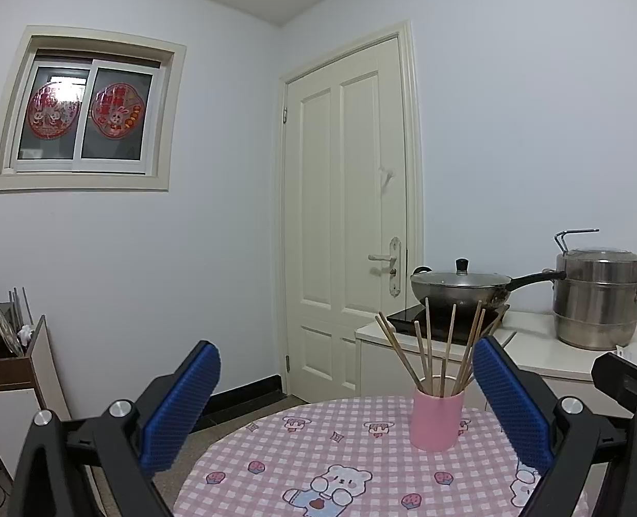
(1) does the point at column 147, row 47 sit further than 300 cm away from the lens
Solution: No.
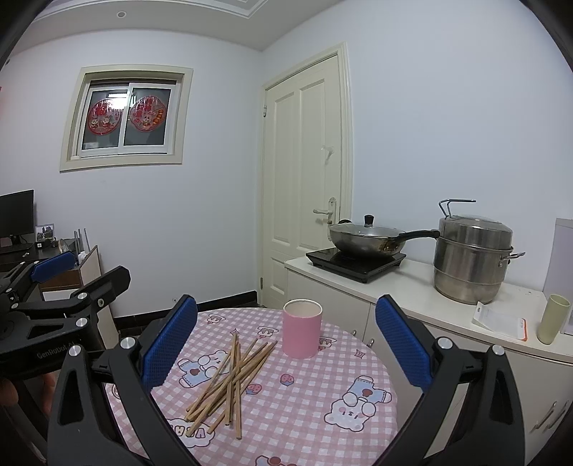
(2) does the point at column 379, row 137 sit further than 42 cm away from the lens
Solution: Yes.
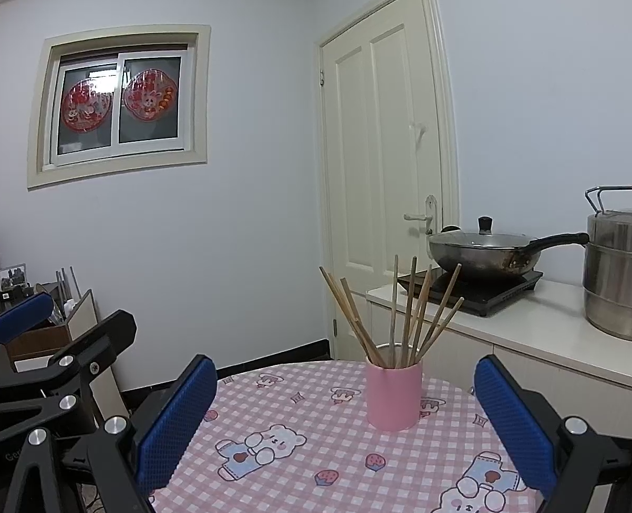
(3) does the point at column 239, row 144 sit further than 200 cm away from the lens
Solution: No.
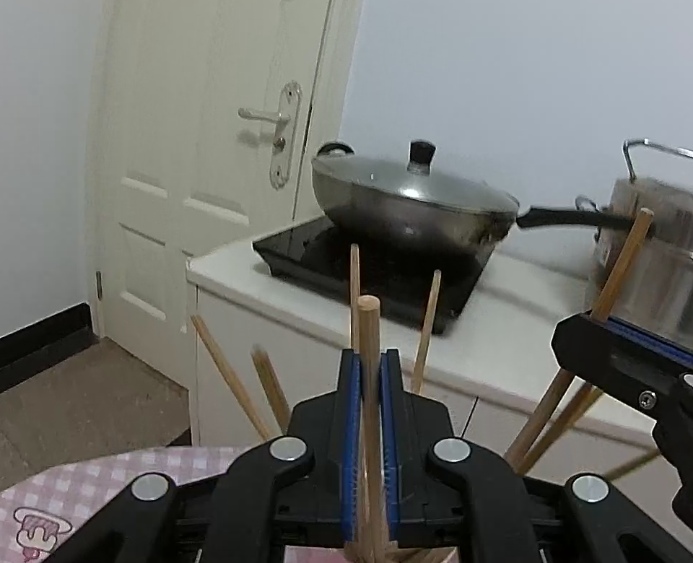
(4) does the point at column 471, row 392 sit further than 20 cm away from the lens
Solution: Yes.
